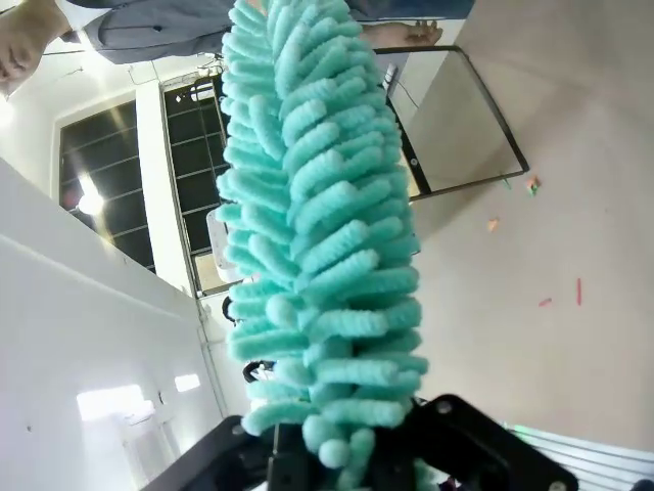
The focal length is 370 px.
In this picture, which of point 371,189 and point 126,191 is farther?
point 126,191

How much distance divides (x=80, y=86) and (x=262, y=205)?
25.082 ft

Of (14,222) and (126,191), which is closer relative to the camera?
(14,222)

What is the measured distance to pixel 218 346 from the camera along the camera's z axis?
6072 millimetres

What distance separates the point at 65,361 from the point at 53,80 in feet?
18.445

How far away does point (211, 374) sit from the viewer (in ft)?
18.513

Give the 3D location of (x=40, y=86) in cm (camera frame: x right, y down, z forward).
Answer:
(-501.2, -291.4, 447.8)

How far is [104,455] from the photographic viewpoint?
189.0cm

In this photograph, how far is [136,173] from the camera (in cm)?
624.6

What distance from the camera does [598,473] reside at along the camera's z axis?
0.351m

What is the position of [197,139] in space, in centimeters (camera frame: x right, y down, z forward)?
(-260.0, -227.9, 678.9)

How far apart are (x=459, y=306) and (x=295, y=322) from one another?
0.646 m

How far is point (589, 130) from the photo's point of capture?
0.292m

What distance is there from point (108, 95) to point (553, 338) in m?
8.330

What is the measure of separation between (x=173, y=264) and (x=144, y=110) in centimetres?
336.1

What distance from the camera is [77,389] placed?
75.20 inches

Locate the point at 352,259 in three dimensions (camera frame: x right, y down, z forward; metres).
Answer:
(0.006, 0.001, 0.093)

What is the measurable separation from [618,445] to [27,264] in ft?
8.804

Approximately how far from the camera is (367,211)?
3.84 inches

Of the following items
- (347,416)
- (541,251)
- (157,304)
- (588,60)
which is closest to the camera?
(347,416)

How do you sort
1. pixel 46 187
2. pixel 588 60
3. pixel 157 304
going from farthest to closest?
1. pixel 46 187
2. pixel 157 304
3. pixel 588 60

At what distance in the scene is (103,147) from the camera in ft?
20.302

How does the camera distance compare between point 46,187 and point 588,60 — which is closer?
point 588,60
